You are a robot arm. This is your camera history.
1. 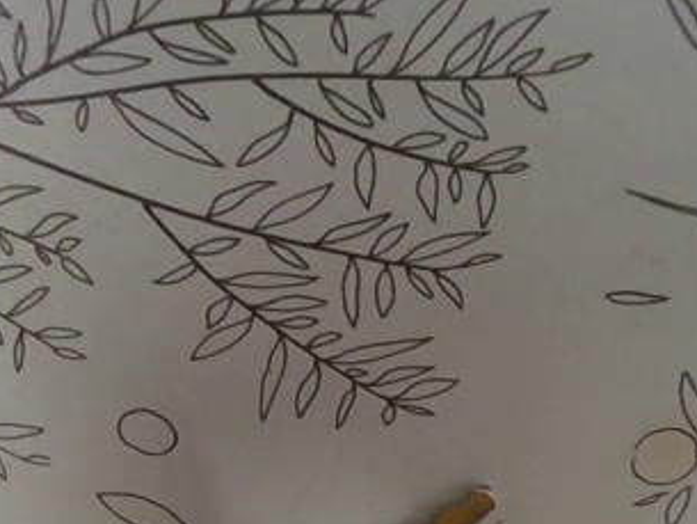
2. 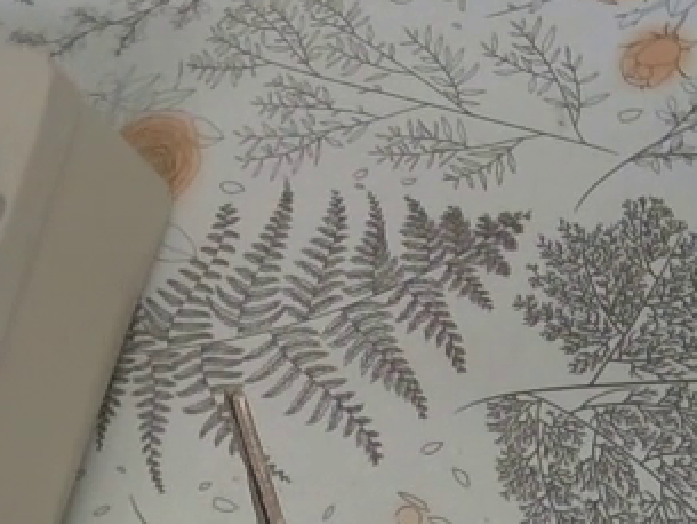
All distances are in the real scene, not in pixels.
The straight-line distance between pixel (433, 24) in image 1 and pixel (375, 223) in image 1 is 0.02 m.
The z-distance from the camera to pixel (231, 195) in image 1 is 0.08 m.
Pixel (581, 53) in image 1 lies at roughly 0.08 m from the camera.
